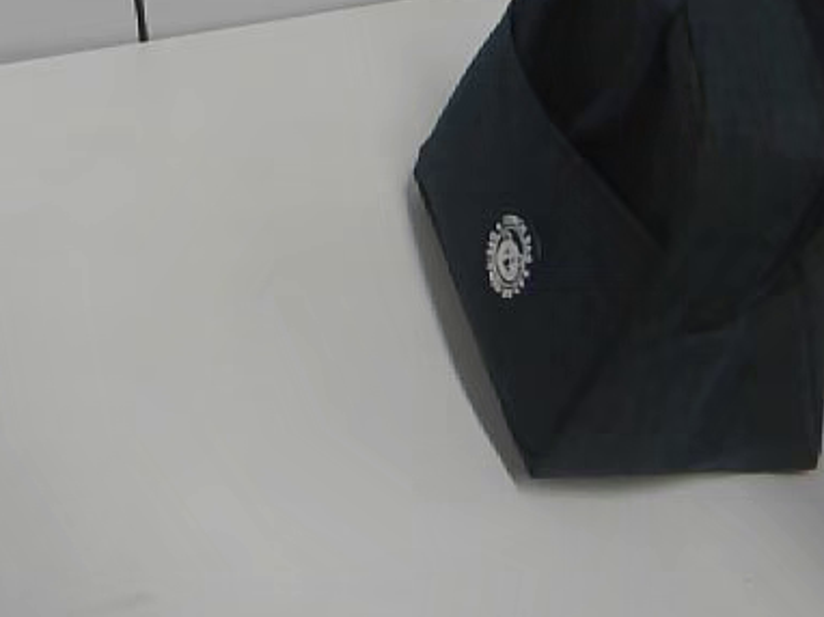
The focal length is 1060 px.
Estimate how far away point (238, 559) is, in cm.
40.8
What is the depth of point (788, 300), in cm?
39.1
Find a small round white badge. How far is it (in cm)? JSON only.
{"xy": [512, 240], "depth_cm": 44.0}
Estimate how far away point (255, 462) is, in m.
0.44
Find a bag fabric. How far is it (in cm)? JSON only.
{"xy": [702, 98], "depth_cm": 35.0}
